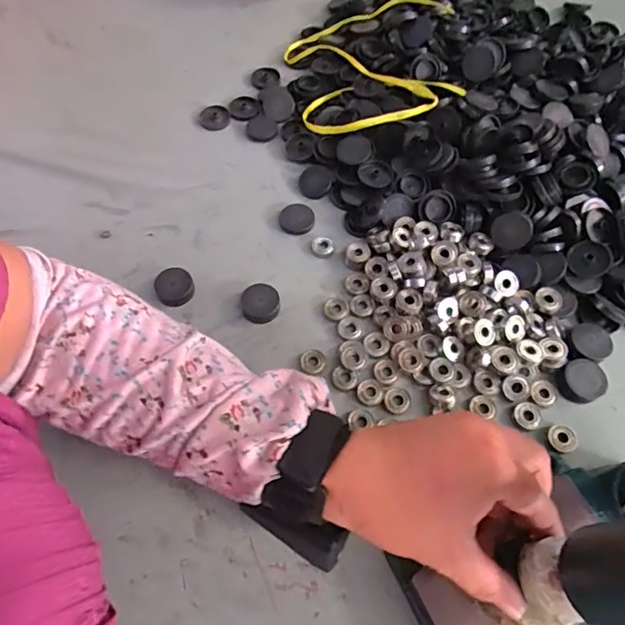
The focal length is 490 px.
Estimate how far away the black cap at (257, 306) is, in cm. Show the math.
Edge pixels: (239, 302), (280, 302)
Physical size ~ 3.5 cm
Size in pixels = 280 - 239 = 41 px
Depth = focal length * physical size / size in pixels = 490 * 3.5 / 41 = 41.8 cm
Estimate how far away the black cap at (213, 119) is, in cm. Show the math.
Edge pixels: (197, 118), (230, 118)
Physical size ~ 3.6 cm
Size in pixels = 230 - 197 = 33 px
Depth = focal length * physical size / size in pixels = 490 * 3.6 / 33 = 53.5 cm
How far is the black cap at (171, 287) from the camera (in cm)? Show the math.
Edge pixels: (153, 287), (194, 287)
Physical size ~ 3.7 cm
Size in pixels = 194 - 153 = 41 px
Depth = focal length * physical size / size in pixels = 490 * 3.7 / 41 = 44.2 cm
